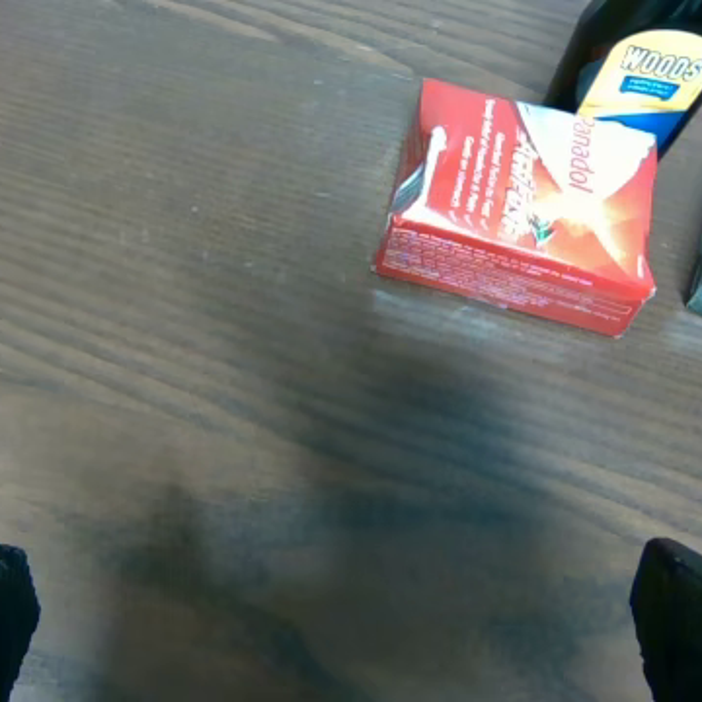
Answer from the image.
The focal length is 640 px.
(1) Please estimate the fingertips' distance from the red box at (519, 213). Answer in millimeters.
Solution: 145 mm
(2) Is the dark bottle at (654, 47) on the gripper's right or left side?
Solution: right
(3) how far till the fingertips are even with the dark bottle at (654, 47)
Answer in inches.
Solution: 6.0 in
